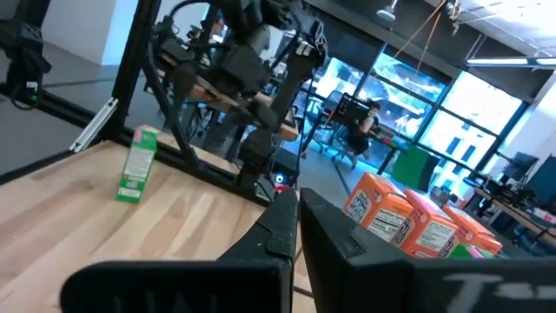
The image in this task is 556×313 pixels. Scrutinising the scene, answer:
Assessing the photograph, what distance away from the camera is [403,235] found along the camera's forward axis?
0.362 metres

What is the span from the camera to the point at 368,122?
4.195 meters

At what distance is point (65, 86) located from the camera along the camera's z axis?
2.865 metres

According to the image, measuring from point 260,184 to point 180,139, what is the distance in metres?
0.243

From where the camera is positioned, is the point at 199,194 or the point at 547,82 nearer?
the point at 199,194

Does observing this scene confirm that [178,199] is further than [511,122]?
No

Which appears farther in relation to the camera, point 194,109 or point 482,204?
point 482,204

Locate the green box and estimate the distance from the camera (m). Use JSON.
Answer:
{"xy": [139, 165], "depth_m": 0.507}

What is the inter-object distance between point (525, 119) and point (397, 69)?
6.435 ft

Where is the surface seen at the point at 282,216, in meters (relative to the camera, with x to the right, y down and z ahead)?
(0.002, 0.017, 0.079)

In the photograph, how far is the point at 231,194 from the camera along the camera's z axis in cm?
73.5

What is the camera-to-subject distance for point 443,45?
4359 mm

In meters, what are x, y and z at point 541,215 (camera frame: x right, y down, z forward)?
(2.740, 0.631, 2.888)

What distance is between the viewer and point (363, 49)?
4483 millimetres

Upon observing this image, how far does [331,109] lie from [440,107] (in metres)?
1.820

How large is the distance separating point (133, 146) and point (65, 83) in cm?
318.8

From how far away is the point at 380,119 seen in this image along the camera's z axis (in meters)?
4.708

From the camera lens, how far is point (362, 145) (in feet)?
14.613
